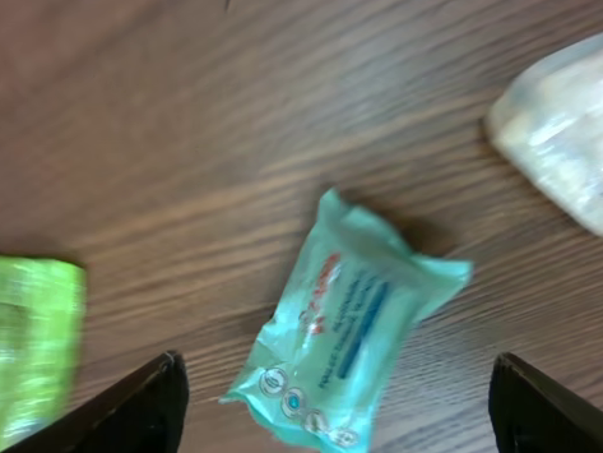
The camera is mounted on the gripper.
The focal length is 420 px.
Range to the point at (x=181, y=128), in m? 0.229 m
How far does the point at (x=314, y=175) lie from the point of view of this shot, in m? 0.221 m
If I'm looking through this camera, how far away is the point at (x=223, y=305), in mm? 242 mm
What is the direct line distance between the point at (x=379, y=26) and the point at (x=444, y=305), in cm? 15.0 cm
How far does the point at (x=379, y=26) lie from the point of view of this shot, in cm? 20.3 cm
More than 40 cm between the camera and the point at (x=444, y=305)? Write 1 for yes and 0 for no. 0
